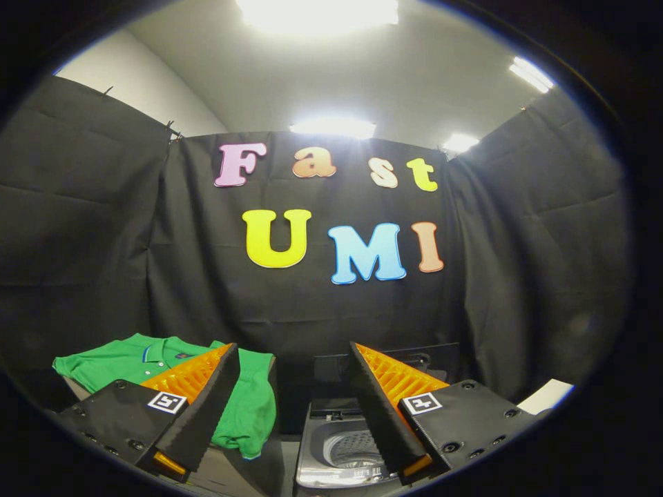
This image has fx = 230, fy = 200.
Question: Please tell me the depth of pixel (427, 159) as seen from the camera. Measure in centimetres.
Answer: Its depth is about 137.2 cm.

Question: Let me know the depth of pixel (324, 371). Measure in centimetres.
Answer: I'd say 43.6 cm.

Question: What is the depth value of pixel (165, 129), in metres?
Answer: Its depth is about 0.887 m.

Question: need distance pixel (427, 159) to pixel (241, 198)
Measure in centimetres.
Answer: ~125.6 cm

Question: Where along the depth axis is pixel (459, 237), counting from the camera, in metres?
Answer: 1.156 m or so.

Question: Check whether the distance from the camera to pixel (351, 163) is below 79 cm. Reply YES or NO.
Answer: NO

